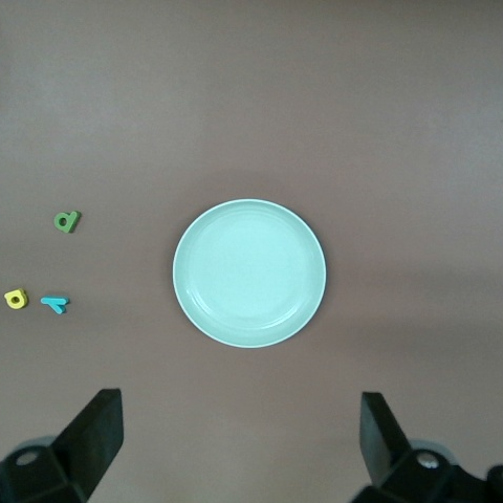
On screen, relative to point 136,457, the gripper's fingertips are higher.
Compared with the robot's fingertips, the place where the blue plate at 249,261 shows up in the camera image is higher.
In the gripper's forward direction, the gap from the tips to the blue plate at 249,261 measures 382mm.
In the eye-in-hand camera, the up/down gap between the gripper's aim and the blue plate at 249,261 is 5mm up.
